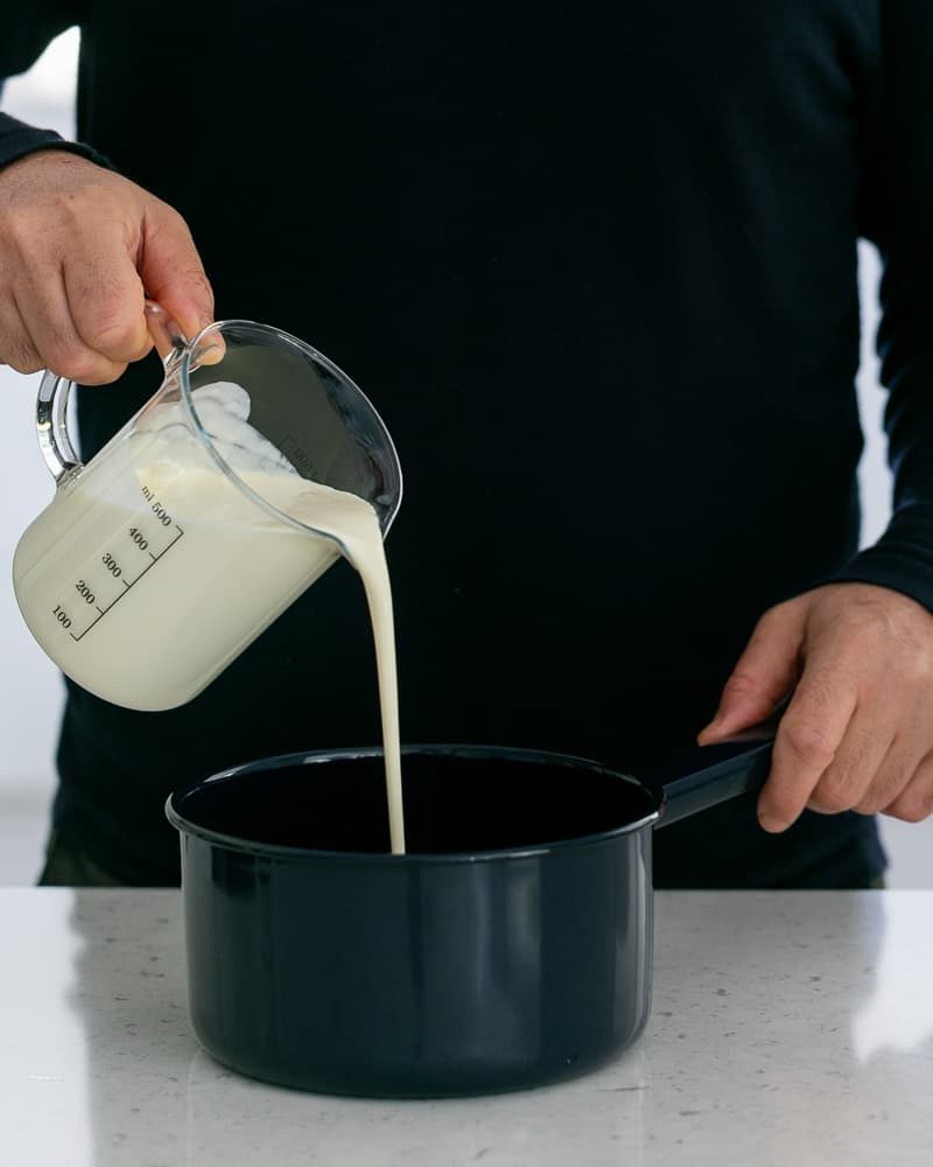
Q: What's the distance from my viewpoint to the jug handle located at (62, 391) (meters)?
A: 0.948 m
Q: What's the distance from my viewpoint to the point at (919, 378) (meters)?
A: 1.183 m
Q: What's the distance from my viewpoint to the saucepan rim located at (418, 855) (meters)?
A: 0.811 m
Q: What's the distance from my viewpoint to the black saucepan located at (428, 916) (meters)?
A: 0.814 m
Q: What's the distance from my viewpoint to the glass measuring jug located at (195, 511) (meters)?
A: 0.870 m
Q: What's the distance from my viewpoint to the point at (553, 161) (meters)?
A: 1.144 m
